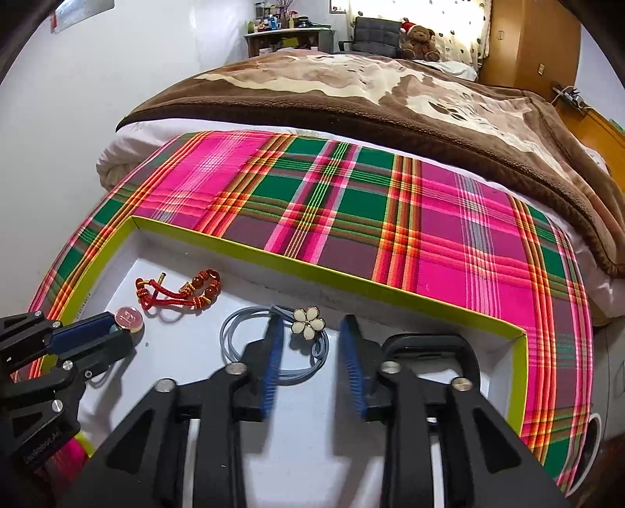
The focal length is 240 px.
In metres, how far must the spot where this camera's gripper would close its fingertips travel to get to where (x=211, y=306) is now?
0.063

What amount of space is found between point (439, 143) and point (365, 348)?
34.5 cm

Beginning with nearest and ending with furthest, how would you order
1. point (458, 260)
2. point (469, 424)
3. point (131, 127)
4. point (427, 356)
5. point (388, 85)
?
point (469, 424) < point (427, 356) < point (458, 260) < point (131, 127) < point (388, 85)

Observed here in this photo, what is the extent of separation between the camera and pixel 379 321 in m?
0.121

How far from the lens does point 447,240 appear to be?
165 millimetres

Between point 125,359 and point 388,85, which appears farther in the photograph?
point 388,85

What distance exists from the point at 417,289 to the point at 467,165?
27.9 centimetres

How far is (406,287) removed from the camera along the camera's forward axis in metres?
0.145

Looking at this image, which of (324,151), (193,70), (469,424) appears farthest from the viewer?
(193,70)

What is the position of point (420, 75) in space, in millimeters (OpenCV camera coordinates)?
(579, -984, 878)

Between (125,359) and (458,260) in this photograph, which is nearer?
(125,359)

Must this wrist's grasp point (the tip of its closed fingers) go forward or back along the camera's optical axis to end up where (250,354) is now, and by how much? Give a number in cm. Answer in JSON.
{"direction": "back", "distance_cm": 4.1}

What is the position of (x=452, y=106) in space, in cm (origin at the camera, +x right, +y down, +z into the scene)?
(48.4, -53.2, 58.4)

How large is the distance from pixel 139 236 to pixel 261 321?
12.4 centimetres

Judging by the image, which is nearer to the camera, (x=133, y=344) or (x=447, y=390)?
(x=447, y=390)

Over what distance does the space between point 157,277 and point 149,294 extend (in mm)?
15

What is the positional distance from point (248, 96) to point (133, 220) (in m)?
0.381

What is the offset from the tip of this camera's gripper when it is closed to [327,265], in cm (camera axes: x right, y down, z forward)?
(1.0, -3.4, 2.6)

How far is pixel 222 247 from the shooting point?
130 millimetres

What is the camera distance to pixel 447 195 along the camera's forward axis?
193 mm

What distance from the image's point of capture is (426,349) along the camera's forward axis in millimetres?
104

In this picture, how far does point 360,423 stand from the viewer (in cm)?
9.8

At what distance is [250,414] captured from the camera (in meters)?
0.063

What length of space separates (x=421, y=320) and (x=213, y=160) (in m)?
0.252

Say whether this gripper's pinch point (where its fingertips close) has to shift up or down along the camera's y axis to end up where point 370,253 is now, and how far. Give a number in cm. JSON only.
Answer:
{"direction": "up", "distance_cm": 4.3}

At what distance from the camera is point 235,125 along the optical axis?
385mm

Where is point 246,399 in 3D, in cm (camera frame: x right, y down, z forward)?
(-2.1, 4.4, 6.6)
